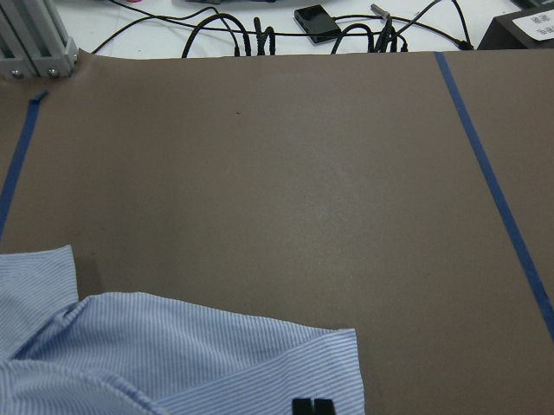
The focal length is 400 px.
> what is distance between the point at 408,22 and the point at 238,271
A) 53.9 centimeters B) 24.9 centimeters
A
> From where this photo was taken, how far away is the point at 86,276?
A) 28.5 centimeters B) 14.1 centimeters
A
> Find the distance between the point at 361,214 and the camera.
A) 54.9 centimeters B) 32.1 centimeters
B
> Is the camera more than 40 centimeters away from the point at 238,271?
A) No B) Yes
A
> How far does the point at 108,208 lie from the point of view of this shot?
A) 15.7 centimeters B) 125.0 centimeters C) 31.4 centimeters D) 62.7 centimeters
C
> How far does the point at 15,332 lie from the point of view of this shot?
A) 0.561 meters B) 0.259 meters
B
